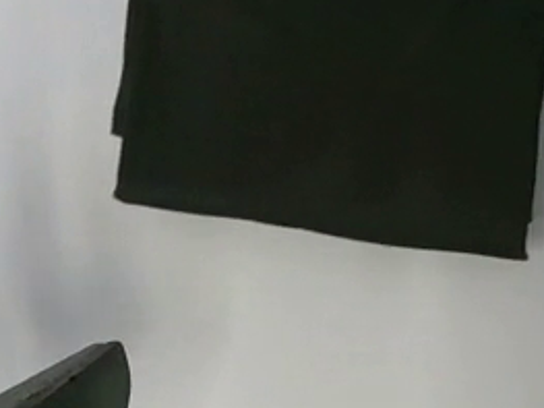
Where along the depth axis is the spot at pixel x=201, y=266, counting from the camera? From the lens, the spot at pixel x=201, y=266 is about 46.9 centimetres away.
How long would a straight line from the spot at pixel x=125, y=17 to the spot at pixel x=201, y=266 be? The segment joining the spot at pixel x=125, y=17 and the spot at pixel x=201, y=266 has a length of 15.8 centimetres.
The spot at pixel x=420, y=224 and the spot at pixel x=125, y=17: which is further from the camera? In terms of distance to the camera, between the spot at pixel x=420, y=224 and the spot at pixel x=125, y=17 the larger belongs to the spot at pixel x=125, y=17.
For this image, is the spot at pixel x=288, y=353 less than 34 centimetres away from the camera? Reply YES or NO. NO
Estimate the camera's range to the spot at pixel x=352, y=315. The camera sees the spot at pixel x=352, y=315 at a depth of 41.7 centimetres.
Give an estimate of the distance between the spot at pixel x=152, y=315 and the spot at pixel x=288, y=353. As the crow flies, the spot at pixel x=152, y=315 to the spot at pixel x=288, y=353 is 9.8 centimetres.
I'm wondering how far the spot at pixel x=352, y=315 is from the spot at pixel x=187, y=390. In the real scene, the spot at pixel x=187, y=390 and the spot at pixel x=352, y=315 are separated by 12.2 centimetres, point to point.
How far away does the spot at pixel x=152, y=315 sit from the point where this was shot? The estimated depth of the spot at pixel x=152, y=315 from the camera is 49.0 centimetres.
